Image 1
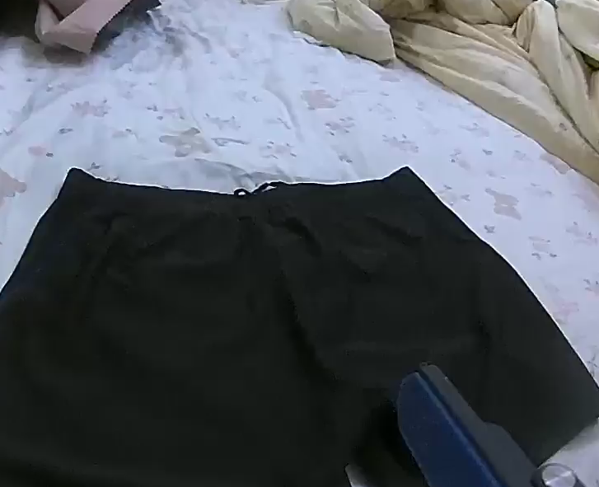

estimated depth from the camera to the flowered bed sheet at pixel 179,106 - 64.5 cm.
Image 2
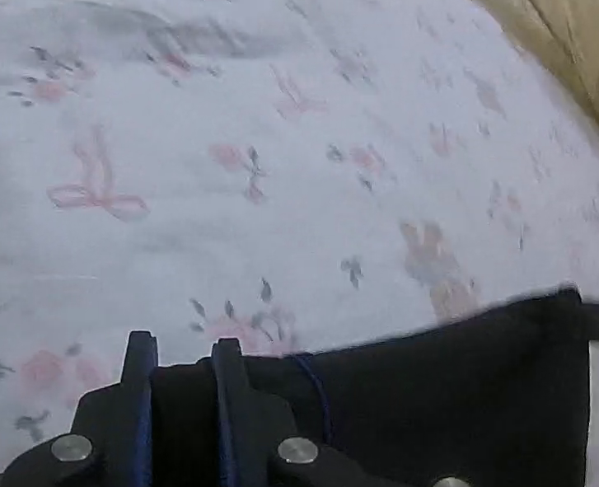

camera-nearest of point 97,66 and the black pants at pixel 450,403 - The black pants at pixel 450,403.
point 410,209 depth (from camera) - 32.6 cm.
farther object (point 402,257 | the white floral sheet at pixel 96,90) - Point 402,257.
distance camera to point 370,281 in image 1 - 43.9 cm.
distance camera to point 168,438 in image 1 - 28.2 cm.
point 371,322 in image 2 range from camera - 26.0 cm.
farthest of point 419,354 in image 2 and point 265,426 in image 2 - Point 419,354 in image 2.
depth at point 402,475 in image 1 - 29.7 cm.
